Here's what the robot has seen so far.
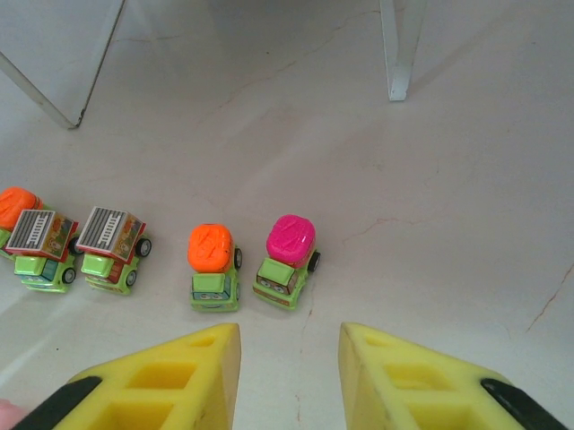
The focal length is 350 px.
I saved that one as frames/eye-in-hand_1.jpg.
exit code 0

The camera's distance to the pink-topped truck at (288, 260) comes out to 20.0 centimetres.
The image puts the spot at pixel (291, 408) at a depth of 19.6 centimetres.
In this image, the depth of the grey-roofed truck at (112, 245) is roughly 21.5 centimetres.
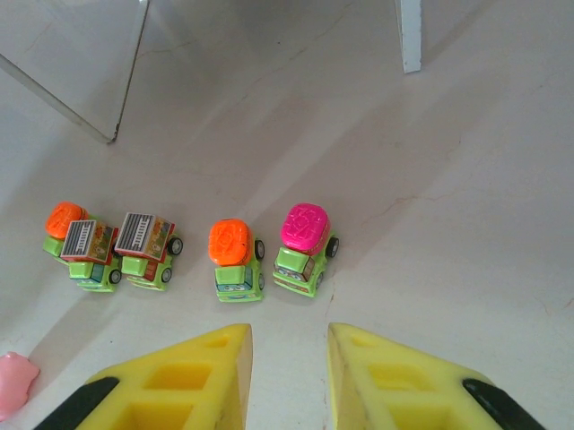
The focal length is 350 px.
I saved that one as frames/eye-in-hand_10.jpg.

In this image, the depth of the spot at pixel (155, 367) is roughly 6.8 centimetres.
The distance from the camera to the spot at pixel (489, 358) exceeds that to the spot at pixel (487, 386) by 12.0 centimetres.
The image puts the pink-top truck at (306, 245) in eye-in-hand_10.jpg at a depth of 20.2 centimetres.
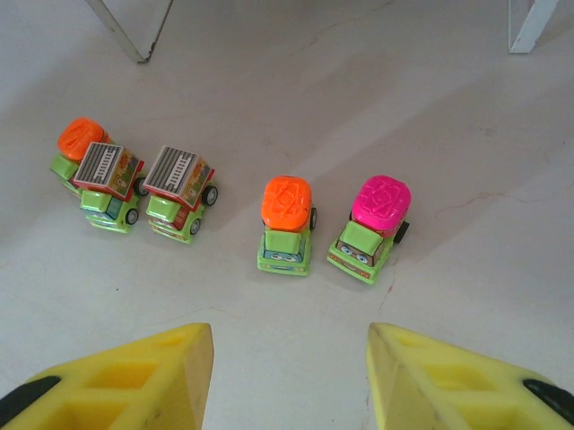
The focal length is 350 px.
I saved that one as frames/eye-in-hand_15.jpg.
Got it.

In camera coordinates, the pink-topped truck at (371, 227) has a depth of 17.4 centimetres.
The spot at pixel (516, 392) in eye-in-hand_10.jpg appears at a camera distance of 17.3 centimetres.
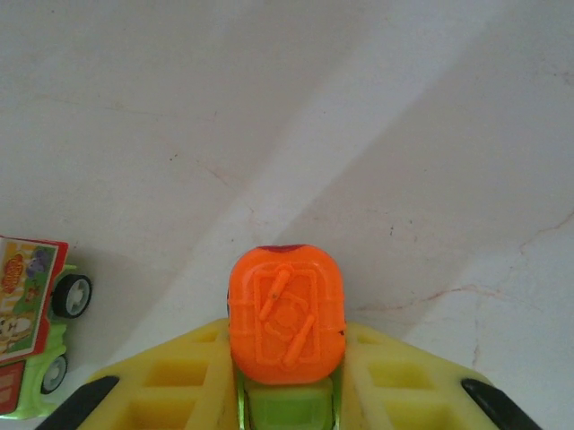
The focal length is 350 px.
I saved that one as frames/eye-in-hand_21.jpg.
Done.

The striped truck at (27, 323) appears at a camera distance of 8.8 centimetres.
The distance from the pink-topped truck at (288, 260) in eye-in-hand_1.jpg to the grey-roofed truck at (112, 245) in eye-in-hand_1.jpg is 10.9 centimetres.
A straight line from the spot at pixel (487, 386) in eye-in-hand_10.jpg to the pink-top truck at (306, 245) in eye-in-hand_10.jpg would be 14.3 centimetres long.
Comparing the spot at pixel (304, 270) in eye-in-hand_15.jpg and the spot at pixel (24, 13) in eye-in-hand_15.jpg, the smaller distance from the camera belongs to the spot at pixel (304, 270) in eye-in-hand_15.jpg.
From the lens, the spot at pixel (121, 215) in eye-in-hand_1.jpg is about 22.3 centimetres away.
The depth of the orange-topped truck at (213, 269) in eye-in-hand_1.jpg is 20.4 centimetres.
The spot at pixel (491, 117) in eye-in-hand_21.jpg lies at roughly 11.8 centimetres from the camera.
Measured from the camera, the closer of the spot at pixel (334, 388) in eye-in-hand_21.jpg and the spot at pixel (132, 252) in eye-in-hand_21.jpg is the spot at pixel (334, 388) in eye-in-hand_21.jpg.
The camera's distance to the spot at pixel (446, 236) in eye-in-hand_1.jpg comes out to 22.5 centimetres.
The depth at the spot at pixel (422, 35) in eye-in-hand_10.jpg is 27.0 centimetres.
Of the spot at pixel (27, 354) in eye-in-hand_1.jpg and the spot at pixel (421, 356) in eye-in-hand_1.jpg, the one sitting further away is the spot at pixel (27, 354) in eye-in-hand_1.jpg.
